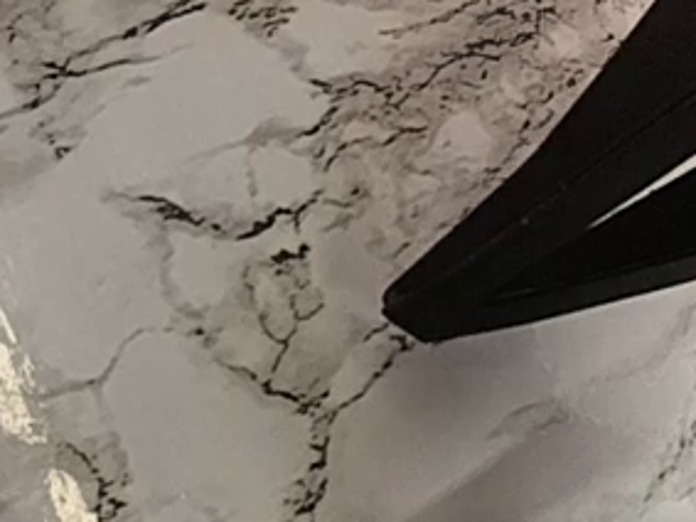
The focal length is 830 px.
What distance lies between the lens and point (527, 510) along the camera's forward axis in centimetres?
14.3

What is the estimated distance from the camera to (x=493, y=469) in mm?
142

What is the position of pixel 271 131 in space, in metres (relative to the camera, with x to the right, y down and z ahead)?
(-0.013, -0.022, 0.142)

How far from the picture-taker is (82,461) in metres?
0.114

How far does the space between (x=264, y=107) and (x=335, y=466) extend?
0.062 meters

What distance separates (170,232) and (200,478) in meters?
0.039

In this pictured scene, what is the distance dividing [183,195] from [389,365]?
0.044 meters

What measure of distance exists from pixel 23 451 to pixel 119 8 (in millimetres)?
77

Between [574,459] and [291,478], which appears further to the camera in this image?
[574,459]

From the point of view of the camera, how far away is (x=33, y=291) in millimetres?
118

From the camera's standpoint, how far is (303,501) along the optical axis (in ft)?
0.416

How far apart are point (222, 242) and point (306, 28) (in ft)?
0.152

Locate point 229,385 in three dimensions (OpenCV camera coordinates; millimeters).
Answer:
(-18, 19, 127)

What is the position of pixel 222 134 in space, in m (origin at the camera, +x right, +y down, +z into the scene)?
(-0.021, -0.021, 0.138)

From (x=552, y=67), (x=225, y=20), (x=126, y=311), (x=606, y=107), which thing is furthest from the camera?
(x=552, y=67)

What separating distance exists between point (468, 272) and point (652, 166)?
0.030 metres

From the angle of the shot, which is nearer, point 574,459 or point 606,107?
point 606,107

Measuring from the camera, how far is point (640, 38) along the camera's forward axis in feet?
0.321

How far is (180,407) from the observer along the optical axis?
0.403ft

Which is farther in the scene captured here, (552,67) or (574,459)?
(552,67)

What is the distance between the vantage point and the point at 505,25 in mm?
173

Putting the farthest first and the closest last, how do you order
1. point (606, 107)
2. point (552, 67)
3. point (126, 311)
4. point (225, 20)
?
point (552, 67) > point (225, 20) > point (126, 311) > point (606, 107)

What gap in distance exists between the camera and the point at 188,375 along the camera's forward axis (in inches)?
4.91
